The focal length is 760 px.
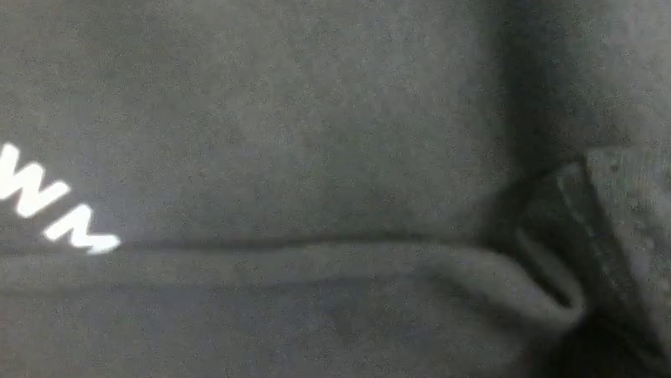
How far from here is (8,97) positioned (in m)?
0.116

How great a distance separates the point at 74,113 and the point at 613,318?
82 millimetres

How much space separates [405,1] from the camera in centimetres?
11.4

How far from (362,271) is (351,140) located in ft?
0.067

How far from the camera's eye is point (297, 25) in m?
0.113

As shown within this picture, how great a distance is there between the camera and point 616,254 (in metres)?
0.100

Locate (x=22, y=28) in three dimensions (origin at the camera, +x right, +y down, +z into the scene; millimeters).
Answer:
(-46, -24, 114)

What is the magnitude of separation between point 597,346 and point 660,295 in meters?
0.011

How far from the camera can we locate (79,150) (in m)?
0.117

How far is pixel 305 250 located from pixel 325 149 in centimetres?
1.6

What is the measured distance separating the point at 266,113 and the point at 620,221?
5.2cm

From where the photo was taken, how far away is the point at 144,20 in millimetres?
113

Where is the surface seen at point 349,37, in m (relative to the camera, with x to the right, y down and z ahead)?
(0.002, -0.023, 0.114)

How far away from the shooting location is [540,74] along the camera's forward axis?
0.113m

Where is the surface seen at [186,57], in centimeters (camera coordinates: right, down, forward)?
(-2.2, -1.9, 11.3)

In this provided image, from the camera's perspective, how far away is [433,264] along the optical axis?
0.381 ft

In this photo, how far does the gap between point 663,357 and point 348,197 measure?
49 mm

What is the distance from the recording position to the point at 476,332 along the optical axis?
115 millimetres
